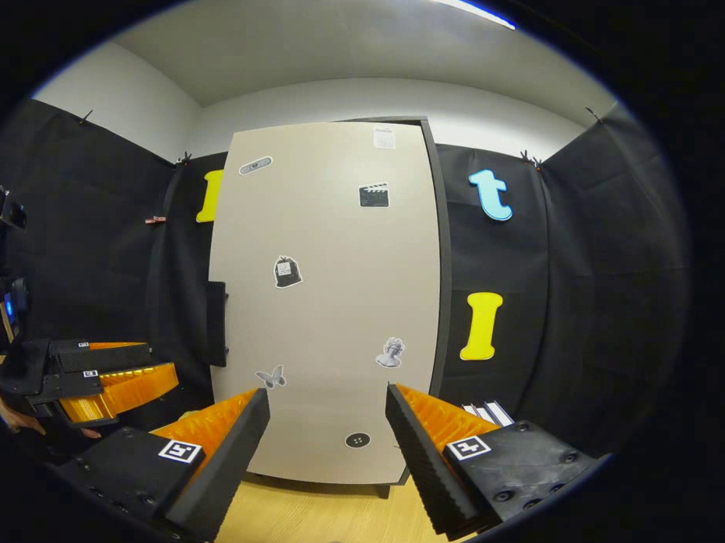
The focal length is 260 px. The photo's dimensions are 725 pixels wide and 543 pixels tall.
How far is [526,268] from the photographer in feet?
3.721

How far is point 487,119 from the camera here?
1482 millimetres

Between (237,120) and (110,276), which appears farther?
(237,120)

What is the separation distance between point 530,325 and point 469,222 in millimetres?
693

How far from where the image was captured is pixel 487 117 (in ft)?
4.874

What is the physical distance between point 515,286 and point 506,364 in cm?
44.3

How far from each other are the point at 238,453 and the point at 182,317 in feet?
3.666

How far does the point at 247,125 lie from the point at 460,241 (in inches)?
68.88

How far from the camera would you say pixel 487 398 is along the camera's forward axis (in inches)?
39.40

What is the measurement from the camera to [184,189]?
1.019m

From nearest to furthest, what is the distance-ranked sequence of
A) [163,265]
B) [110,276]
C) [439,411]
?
[439,411] < [110,276] < [163,265]

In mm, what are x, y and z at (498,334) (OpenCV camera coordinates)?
(686, 340, 1070)

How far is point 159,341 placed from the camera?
2.718ft

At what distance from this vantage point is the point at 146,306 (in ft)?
2.776

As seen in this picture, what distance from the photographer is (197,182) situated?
1.024 m

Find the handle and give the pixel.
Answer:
(216, 323)

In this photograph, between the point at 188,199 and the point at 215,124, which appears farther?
the point at 215,124

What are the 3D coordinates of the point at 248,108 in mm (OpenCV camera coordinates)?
(-868, -1584, 1510)
